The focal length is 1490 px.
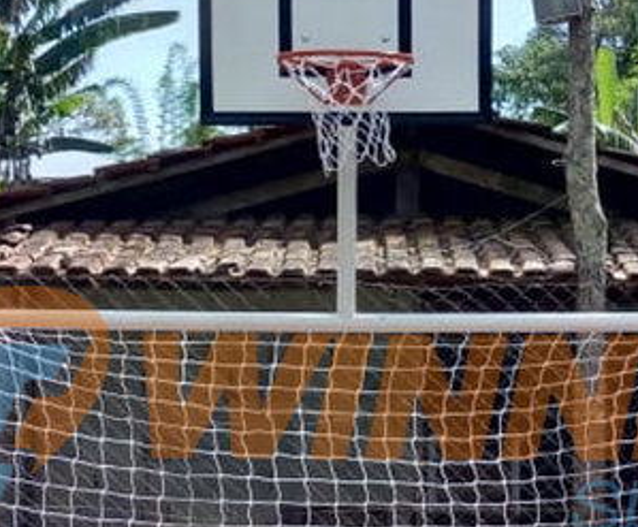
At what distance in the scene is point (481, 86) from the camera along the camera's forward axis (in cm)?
704

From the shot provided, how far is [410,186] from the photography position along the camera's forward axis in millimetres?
10373

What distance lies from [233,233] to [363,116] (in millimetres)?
3261

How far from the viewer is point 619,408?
9.37m

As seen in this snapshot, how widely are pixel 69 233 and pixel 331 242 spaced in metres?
1.78

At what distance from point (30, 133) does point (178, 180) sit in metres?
13.2

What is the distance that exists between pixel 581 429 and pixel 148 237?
318 cm

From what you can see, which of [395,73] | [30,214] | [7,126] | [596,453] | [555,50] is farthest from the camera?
[555,50]

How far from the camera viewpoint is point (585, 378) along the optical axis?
295 inches

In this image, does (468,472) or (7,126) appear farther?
(7,126)

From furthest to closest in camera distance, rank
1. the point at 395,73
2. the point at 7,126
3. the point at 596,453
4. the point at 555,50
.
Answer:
the point at 555,50
the point at 7,126
the point at 596,453
the point at 395,73

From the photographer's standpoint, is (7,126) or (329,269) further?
(7,126)

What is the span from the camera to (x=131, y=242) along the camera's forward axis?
9600 millimetres

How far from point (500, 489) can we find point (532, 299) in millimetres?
1203

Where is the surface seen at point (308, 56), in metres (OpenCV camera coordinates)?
(-0.04, -0.84, 6.06)

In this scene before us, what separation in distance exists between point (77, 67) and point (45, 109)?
0.82 m

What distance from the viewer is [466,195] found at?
415 inches

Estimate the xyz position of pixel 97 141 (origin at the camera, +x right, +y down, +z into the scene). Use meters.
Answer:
(-4.03, -2.21, 27.29)

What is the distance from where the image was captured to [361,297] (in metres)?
9.19

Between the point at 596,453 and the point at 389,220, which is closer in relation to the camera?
the point at 596,453

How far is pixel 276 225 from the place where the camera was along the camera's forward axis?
10.1 meters

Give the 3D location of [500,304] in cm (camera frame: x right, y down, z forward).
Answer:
(111, 25, 910)

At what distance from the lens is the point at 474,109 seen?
23.0 feet
